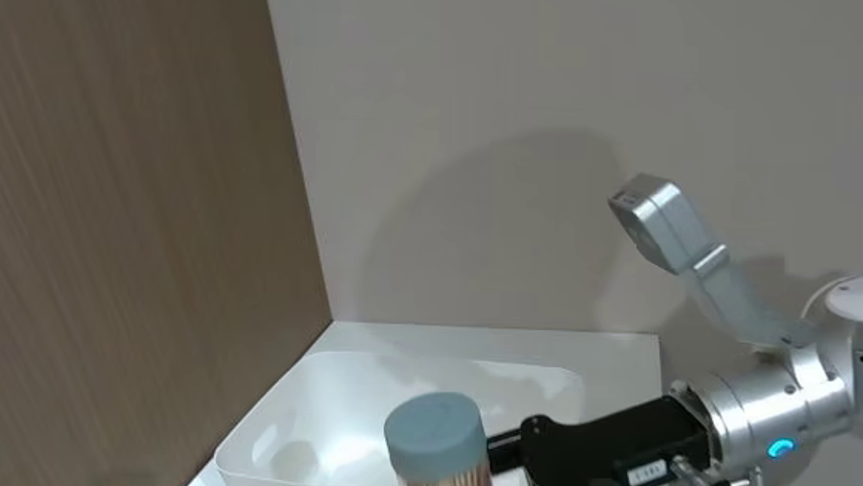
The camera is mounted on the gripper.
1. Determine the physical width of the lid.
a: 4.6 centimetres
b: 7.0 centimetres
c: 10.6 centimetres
a: 4.6 centimetres
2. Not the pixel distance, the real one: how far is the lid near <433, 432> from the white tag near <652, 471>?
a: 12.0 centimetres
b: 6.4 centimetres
a: 12.0 centimetres
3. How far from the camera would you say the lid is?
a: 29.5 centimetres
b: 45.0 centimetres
a: 29.5 centimetres
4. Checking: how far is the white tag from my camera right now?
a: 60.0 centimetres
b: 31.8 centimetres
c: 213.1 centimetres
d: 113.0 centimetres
b: 31.8 centimetres
